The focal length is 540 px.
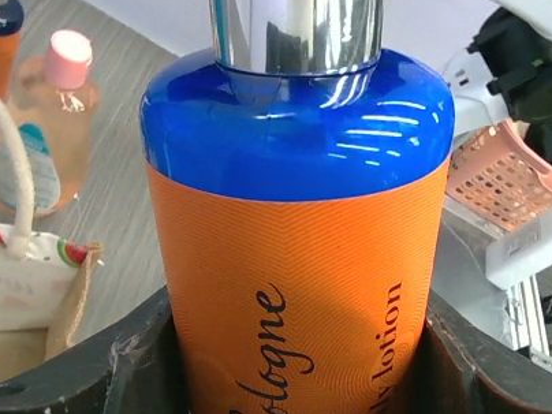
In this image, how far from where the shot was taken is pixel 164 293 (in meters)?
0.12

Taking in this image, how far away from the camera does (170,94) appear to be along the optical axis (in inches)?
3.32

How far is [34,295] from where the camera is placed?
0.41 metres

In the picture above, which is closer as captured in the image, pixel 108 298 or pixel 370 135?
pixel 370 135

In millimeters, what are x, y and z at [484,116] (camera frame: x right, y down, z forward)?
(182, -79, 460)

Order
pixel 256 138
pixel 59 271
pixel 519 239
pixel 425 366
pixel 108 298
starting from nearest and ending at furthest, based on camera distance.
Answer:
pixel 256 138 < pixel 425 366 < pixel 59 271 < pixel 108 298 < pixel 519 239

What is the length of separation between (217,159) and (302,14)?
24 mm

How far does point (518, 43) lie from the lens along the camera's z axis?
436 millimetres

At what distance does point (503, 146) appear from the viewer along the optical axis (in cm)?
81.1

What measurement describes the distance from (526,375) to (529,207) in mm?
880

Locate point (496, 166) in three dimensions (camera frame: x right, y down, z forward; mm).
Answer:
(353, -65, 840)

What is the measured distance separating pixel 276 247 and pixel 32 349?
445 millimetres

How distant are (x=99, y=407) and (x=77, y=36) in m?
0.38

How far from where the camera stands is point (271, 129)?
75 millimetres

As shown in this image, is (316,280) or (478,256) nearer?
(316,280)

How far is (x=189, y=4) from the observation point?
2.494ft

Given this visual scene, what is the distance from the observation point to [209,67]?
3.44 inches

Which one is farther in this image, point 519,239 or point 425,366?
point 519,239

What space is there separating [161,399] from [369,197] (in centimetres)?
6.1

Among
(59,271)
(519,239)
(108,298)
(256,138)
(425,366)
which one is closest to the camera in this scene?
(256,138)

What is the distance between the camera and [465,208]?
935mm

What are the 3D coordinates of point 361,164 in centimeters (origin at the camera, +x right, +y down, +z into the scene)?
(1.2, -0.6, 7.6)

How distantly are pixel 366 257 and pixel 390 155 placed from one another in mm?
17
